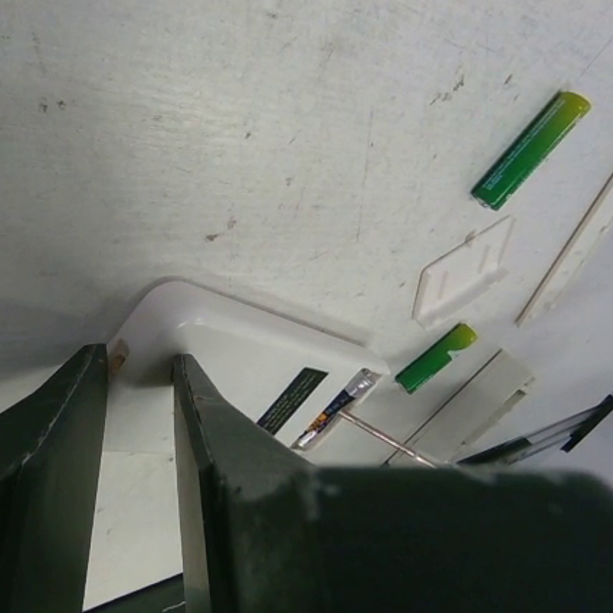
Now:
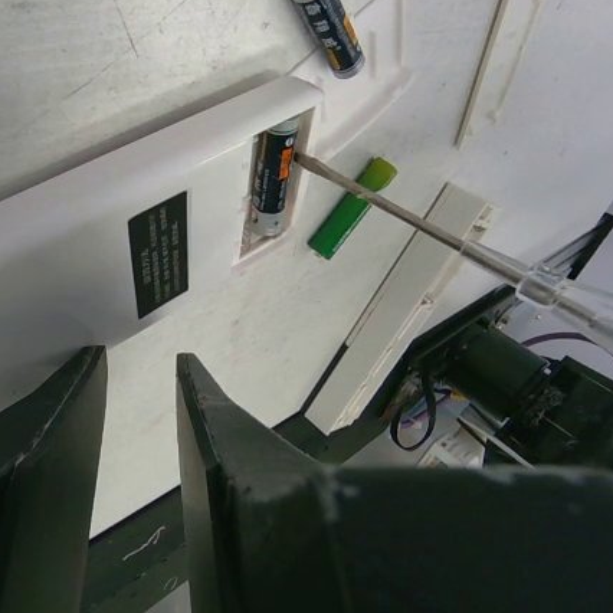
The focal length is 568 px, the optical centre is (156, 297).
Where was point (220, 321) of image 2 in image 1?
hidden
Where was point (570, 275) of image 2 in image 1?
[567, 445]
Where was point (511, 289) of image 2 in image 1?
[520, 446]
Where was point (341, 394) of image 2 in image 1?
hidden
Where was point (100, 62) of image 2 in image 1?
[336, 242]
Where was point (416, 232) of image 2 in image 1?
[468, 383]
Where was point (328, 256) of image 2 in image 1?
[411, 392]
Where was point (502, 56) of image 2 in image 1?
[567, 266]
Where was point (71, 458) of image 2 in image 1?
on the gripper
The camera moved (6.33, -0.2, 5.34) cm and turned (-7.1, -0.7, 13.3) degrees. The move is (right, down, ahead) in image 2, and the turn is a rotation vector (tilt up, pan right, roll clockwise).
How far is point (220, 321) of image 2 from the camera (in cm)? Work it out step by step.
Same point in image 1: hidden, so can't triangulate
Depth by eye ≈ 21.8 cm
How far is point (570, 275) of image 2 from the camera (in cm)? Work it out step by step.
Same point in image 1: (567, 445)
Lens distortion: too large to triangulate
Depth by eye ≈ 66.5 cm
